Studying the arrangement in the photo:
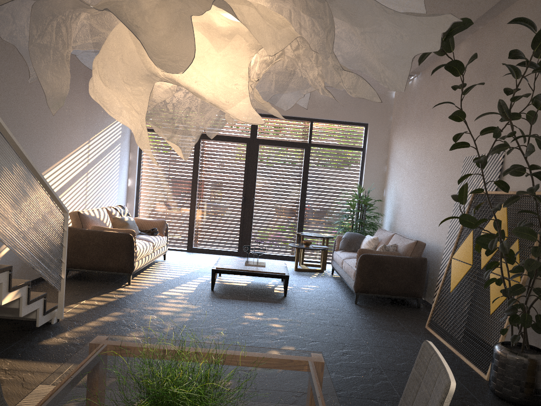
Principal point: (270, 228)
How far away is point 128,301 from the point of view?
5.38m

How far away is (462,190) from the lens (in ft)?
13.6

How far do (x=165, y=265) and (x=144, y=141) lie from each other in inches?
276

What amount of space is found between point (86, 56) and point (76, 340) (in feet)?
10.3

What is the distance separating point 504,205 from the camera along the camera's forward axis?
351 centimetres

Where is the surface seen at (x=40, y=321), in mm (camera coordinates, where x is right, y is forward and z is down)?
(-1999, 4074, 809)

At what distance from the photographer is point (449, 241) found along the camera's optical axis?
5669 millimetres

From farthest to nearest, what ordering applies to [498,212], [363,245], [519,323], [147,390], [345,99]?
1. [345,99]
2. [363,245]
3. [498,212]
4. [519,323]
5. [147,390]

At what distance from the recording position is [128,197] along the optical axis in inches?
370

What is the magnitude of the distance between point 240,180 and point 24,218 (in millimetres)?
6219

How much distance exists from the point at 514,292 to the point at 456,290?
2.00 meters

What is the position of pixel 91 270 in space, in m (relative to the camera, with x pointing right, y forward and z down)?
(-2.37, 6.17, 0.55)

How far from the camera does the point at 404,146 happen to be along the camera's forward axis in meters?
8.27

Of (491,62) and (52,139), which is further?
(52,139)

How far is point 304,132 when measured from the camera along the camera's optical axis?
950 centimetres

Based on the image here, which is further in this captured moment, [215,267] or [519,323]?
[215,267]

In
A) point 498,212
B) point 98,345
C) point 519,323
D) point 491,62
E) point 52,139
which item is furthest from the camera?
point 52,139

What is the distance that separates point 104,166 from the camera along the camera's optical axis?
26.0 feet

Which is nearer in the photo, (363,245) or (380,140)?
(363,245)

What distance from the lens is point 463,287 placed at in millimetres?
4804

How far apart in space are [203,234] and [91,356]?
789 cm

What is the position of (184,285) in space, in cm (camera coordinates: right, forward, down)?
(-118, 644, 78)

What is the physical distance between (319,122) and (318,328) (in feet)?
18.1
